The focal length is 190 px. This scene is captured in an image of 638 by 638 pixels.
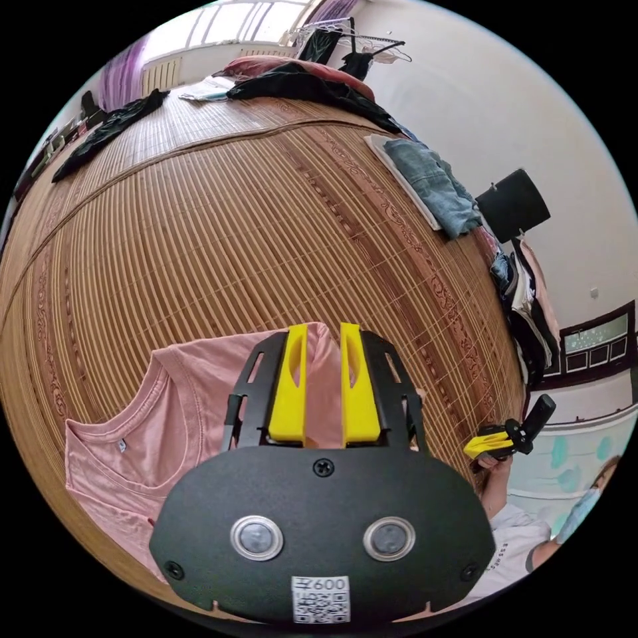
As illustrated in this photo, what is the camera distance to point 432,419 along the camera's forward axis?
46.0 cm

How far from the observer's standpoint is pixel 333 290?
0.421 meters

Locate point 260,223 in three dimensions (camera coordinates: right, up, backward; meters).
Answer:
(-0.150, 0.241, -0.393)

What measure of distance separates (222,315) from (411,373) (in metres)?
0.469

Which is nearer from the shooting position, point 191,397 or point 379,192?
point 191,397

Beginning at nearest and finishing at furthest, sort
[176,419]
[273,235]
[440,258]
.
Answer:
[176,419] → [273,235] → [440,258]

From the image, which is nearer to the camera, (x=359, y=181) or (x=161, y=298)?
(x=161, y=298)

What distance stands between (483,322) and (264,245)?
2.858 ft

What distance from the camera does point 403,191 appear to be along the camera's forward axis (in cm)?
56.6

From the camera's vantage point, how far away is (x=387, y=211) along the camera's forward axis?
0.504 meters

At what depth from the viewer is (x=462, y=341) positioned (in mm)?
534

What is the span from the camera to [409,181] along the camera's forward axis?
553 millimetres

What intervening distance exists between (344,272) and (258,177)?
1.205 ft

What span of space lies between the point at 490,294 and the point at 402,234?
67.9 cm

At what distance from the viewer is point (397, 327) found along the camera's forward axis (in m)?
0.456

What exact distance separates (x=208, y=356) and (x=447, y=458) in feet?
2.546

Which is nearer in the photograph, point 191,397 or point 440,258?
point 191,397

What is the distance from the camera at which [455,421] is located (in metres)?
0.489

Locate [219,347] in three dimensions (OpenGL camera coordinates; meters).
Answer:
(-0.191, -0.041, -0.311)

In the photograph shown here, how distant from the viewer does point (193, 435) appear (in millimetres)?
268

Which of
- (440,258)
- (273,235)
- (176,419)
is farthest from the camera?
(440,258)

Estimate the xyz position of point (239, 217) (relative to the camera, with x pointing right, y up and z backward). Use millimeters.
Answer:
(-201, 257, -379)

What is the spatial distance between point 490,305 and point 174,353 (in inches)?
47.40
